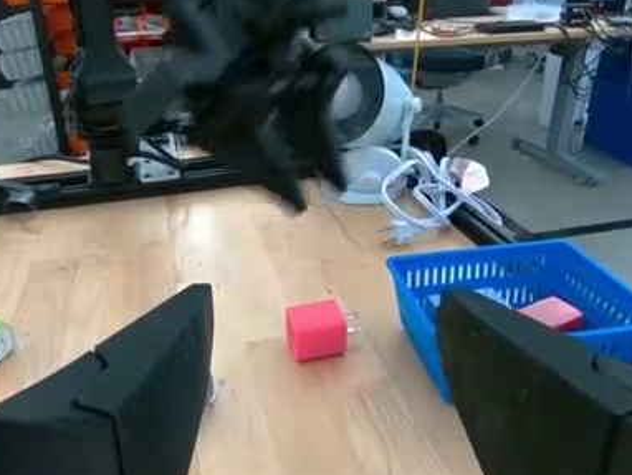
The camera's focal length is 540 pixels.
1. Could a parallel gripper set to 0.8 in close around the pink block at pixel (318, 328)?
nope
